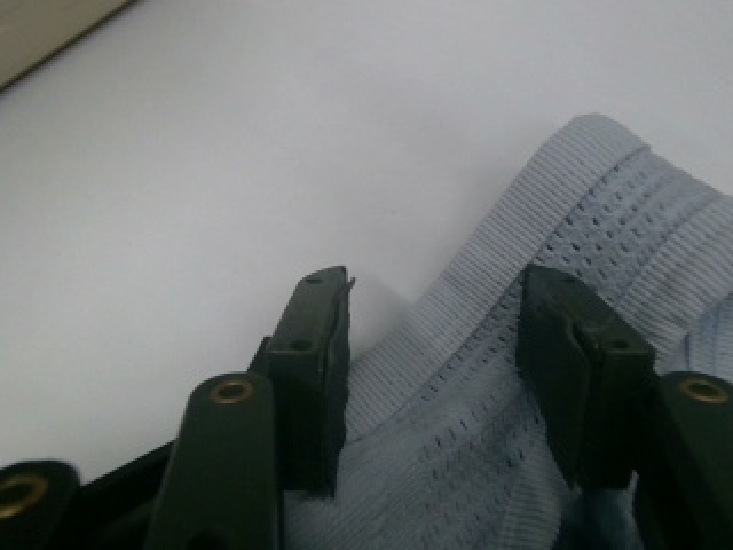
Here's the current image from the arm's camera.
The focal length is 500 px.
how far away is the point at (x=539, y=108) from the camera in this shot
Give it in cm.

13.0 centimetres

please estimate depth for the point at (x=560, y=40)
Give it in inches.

5.4 inches

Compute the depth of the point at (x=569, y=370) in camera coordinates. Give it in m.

0.074 metres

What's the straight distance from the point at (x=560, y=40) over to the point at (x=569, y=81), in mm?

15 millimetres

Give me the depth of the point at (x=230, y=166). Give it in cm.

13.1 centimetres

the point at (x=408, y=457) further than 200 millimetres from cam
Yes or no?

No

